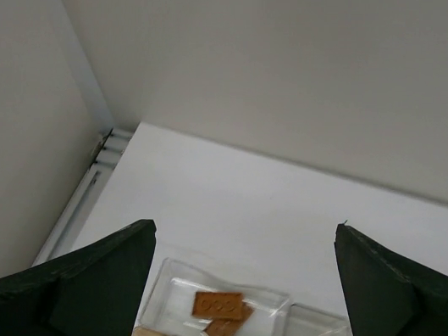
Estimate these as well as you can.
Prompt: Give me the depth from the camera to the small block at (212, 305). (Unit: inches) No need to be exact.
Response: 17

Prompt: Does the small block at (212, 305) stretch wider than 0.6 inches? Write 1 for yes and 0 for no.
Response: 1

